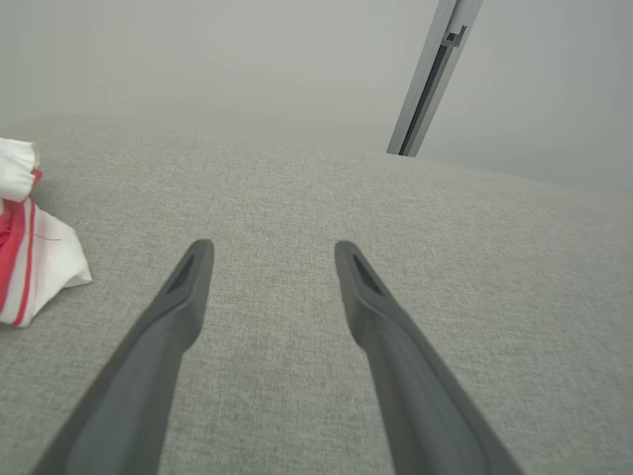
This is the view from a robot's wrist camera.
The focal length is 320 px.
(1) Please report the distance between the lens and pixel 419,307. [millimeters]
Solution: 204 millimeters
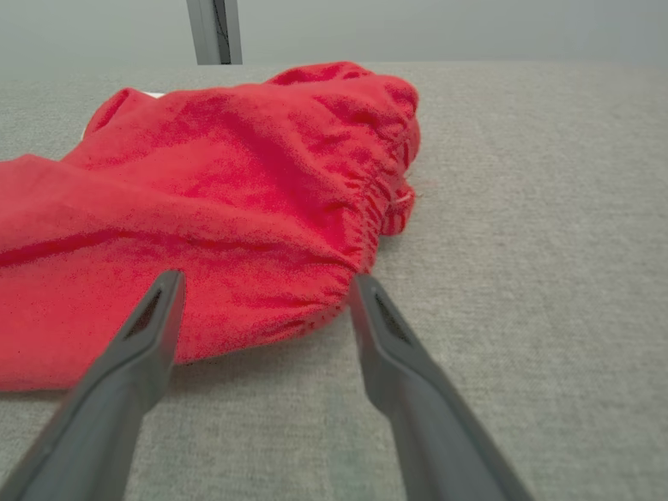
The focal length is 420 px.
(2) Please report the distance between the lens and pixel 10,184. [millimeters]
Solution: 156 millimeters
